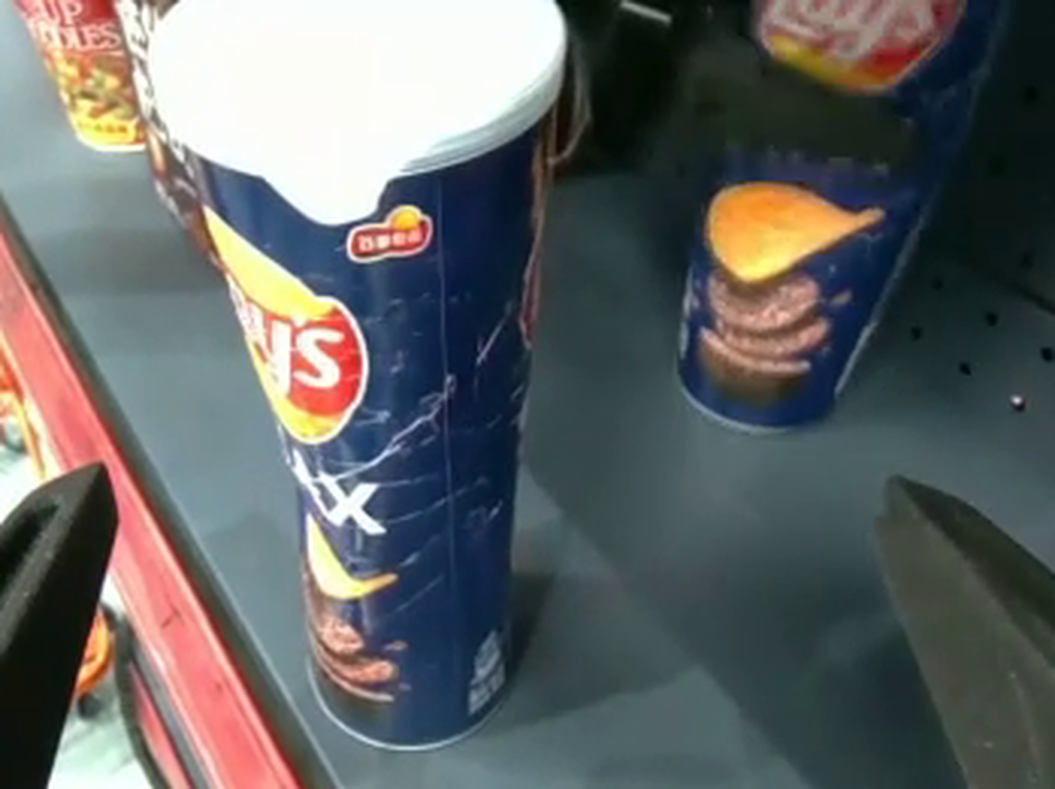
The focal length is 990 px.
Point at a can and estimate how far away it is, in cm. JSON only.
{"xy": [814, 216], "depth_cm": 31.4}
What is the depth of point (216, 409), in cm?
41.1
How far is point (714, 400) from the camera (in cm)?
39.4
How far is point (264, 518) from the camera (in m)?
0.374
